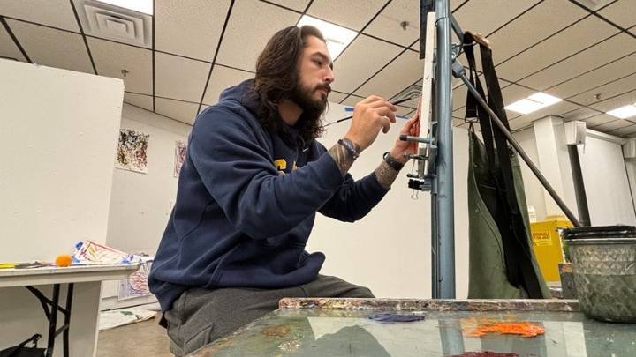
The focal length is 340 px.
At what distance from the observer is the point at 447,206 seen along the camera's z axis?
2.32ft

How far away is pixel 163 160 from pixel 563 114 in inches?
195

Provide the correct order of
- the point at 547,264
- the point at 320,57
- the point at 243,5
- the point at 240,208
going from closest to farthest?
the point at 240,208, the point at 320,57, the point at 243,5, the point at 547,264

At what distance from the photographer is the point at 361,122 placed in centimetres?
76

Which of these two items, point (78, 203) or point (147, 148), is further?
point (147, 148)

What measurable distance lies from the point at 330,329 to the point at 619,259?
0.40 m

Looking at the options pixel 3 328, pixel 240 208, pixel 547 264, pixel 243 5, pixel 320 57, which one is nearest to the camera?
pixel 240 208

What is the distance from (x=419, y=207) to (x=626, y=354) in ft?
6.81

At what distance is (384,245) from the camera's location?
2258mm

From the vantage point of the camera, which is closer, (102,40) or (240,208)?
(240,208)

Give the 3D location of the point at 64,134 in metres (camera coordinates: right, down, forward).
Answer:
(-1.29, -0.22, 1.70)

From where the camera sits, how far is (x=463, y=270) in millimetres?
2359

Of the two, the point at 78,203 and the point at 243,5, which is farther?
the point at 243,5

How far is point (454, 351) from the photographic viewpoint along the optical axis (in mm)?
363

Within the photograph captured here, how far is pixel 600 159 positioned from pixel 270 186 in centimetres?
567

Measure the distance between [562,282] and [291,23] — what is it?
2.28 m

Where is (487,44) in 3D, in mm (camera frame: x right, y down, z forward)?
(478, -380, 947)

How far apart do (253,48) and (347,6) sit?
875 mm

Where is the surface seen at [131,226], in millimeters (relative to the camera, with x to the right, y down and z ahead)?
(-2032, 519, 3645)

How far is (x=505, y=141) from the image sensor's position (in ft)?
2.84

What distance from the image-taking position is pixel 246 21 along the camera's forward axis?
240 cm

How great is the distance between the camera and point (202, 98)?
362 centimetres

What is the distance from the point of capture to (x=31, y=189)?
5.25ft
